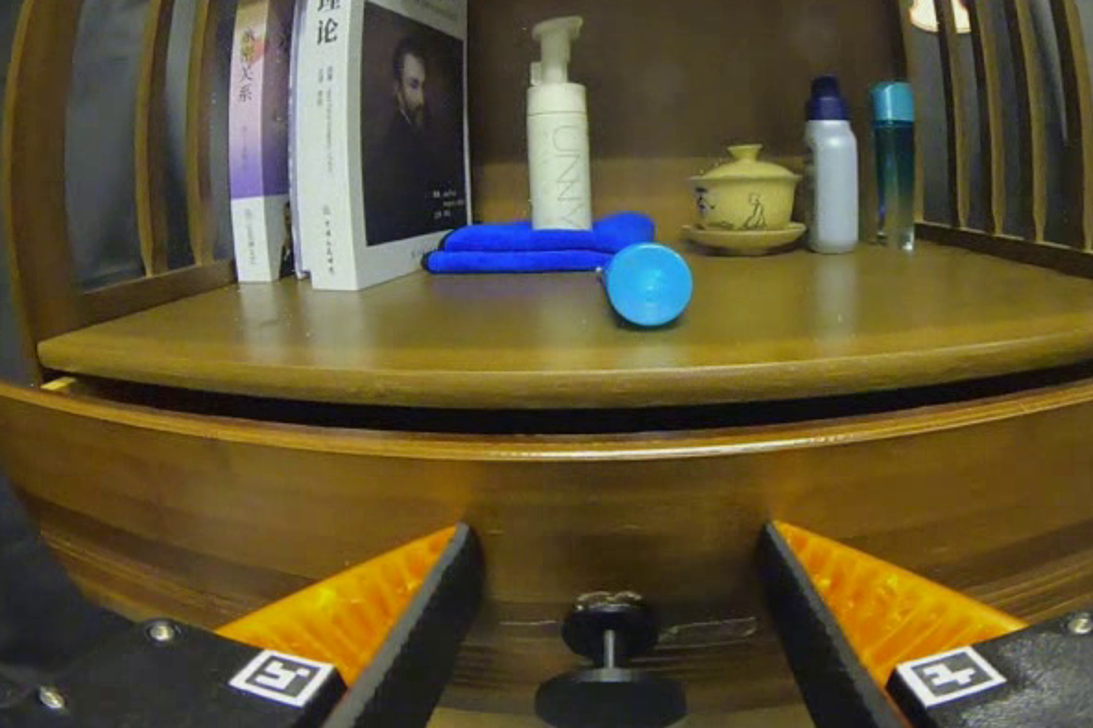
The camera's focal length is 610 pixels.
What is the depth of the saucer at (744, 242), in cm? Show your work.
Actual span ≈ 7.6 cm
Opposite edges: (691, 241), (800, 237)
Span in pixels = sqrt((800 - 691)^2 + (241 - 237)^2) = 109 px
Depth = focal length * actual span / span in pixels = 610 * 7.6 / 109 = 42.5 cm
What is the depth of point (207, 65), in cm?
30.9
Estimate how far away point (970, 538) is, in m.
0.144
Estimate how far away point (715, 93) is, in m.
0.511
